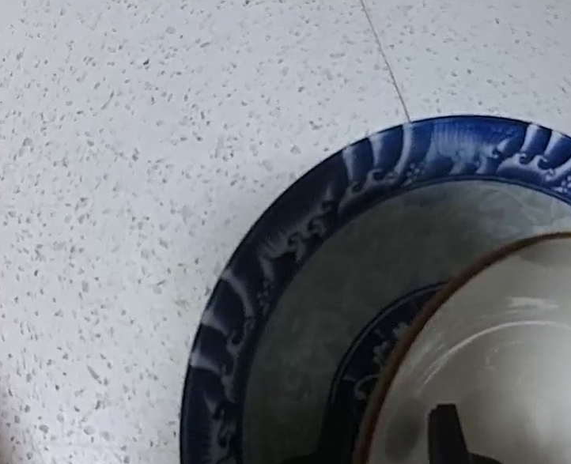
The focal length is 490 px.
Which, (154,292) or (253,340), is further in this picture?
(154,292)

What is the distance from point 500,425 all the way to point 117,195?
140 millimetres

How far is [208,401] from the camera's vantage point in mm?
93

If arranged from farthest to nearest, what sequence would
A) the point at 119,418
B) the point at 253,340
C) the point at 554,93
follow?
1. the point at 554,93
2. the point at 119,418
3. the point at 253,340

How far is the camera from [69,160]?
6.25 inches

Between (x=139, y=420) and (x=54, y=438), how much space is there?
29 mm

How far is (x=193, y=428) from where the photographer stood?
89 mm

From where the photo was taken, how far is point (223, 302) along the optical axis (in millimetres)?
96

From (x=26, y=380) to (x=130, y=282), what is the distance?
0.046 metres

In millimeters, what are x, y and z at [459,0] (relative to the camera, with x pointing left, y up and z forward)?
(-79, 118, 211)

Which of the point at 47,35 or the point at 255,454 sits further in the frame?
the point at 47,35

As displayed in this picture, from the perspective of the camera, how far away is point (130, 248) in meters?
0.149

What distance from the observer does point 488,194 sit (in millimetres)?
130

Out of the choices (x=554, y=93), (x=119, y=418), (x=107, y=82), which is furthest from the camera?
(x=554, y=93)

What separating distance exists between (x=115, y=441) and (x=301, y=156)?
0.109m

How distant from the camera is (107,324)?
139 mm

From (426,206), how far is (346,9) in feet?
0.377

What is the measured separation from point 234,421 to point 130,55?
5.73 inches

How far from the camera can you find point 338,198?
0.374 ft

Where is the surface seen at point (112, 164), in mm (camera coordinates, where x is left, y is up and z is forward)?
(60, 24, 160)

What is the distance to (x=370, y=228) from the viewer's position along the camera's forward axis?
124 millimetres

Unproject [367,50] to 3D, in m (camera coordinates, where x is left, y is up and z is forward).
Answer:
(-0.031, 0.076, 0.189)

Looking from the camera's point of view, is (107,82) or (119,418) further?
(107,82)
